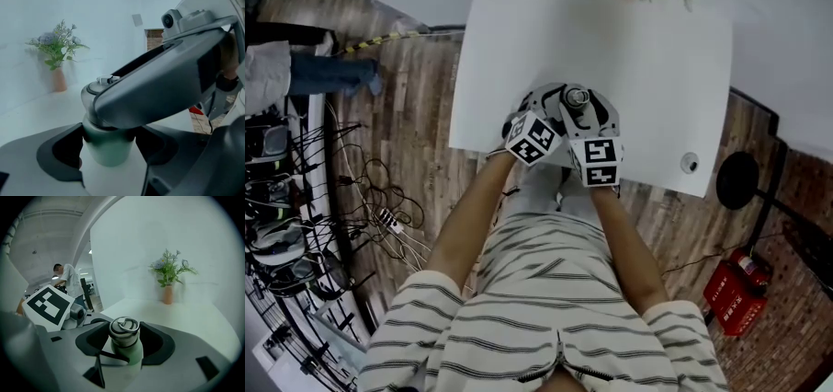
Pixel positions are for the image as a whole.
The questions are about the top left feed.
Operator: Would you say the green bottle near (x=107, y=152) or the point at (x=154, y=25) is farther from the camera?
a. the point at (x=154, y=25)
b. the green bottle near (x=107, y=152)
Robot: a. the point at (x=154, y=25)
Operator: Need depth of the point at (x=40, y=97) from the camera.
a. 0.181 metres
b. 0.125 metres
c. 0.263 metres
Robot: c. 0.263 metres
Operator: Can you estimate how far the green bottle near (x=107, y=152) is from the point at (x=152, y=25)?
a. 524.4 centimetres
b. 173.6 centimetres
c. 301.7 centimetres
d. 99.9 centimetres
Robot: b. 173.6 centimetres
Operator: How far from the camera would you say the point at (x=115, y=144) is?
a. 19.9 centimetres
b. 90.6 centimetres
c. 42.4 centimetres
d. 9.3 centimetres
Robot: d. 9.3 centimetres
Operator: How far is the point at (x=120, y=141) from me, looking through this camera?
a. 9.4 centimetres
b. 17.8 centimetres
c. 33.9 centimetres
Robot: a. 9.4 centimetres
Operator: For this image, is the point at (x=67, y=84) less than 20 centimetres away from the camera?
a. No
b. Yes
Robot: a. No
